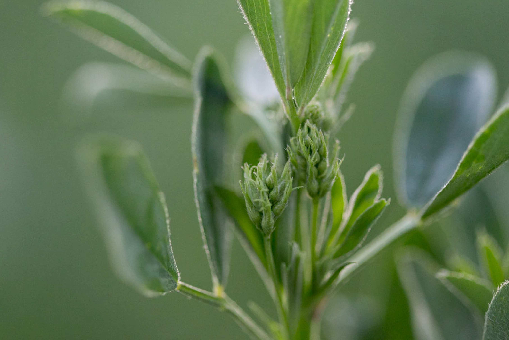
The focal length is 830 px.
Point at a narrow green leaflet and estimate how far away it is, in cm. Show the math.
Position in the image: (211, 161)
Edges: (205, 47), (216, 286)
Size in pixels = sqrt((216 - 205)**2 + (286 - 47)**2) = 239 px
True size ~ 2.6 cm
Depth = focal length * true size / size in pixels = 830 * 2.6 / 239 = 9.0 cm
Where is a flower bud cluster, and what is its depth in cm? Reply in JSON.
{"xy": [266, 192], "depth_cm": 7.5}
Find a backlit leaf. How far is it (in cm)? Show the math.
Position in the image: (130, 213)
Edges: (101, 137), (161, 293)
Size in pixels = sqrt((161 - 101)**2 + (293 - 137)**2) = 167 px
True size ~ 1.9 cm
Depth = focal length * true size / size in pixels = 830 * 1.9 / 167 = 9.4 cm
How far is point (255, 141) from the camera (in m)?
0.096
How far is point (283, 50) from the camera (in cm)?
7.2
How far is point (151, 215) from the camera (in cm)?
8.7
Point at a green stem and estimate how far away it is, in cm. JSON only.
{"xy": [313, 234], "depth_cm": 8.1}
